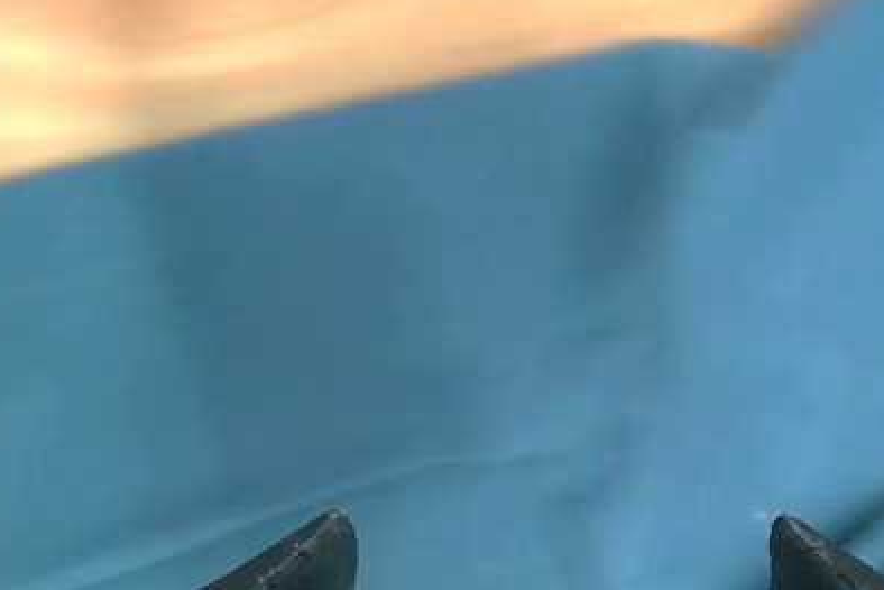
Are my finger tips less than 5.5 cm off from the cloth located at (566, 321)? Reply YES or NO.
NO
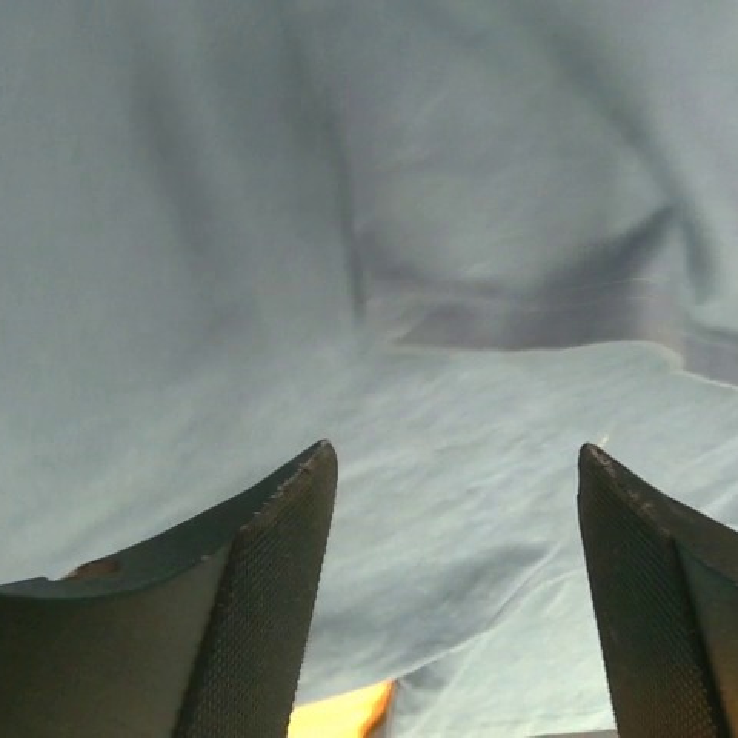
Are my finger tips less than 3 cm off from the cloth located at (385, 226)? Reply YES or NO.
NO
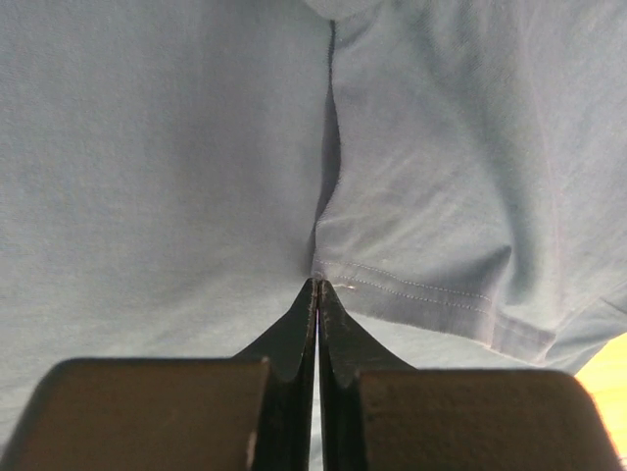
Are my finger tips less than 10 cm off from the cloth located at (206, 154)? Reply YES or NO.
YES
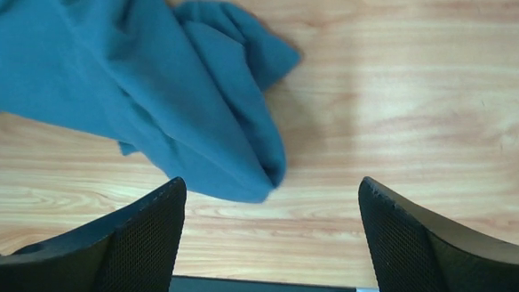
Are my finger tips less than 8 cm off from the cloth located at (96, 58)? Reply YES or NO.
NO
